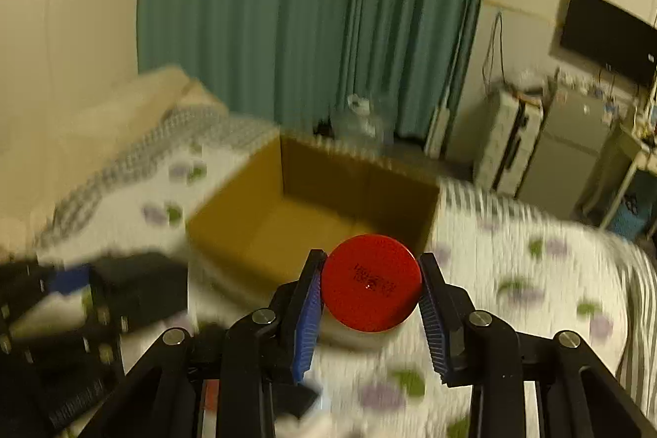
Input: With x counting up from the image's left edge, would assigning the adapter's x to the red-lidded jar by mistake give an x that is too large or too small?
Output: too small
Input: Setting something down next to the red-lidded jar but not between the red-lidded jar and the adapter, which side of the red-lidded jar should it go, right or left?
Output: right
